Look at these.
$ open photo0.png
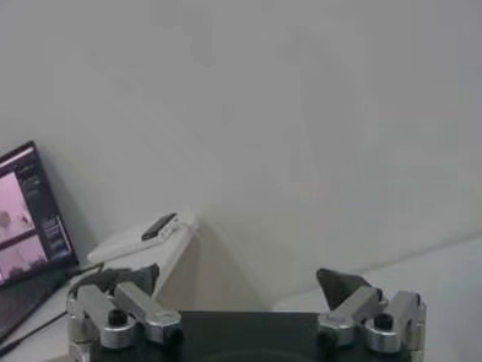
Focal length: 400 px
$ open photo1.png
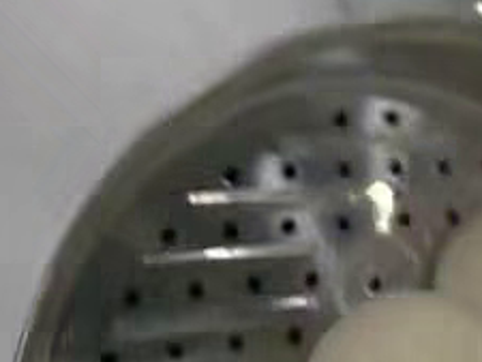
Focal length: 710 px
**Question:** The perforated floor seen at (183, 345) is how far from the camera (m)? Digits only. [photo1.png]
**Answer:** 0.288

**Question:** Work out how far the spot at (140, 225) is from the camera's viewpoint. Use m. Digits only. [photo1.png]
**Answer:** 0.288

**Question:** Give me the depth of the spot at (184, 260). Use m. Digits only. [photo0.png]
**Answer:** 0.756

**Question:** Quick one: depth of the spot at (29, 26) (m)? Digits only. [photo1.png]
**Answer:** 0.441

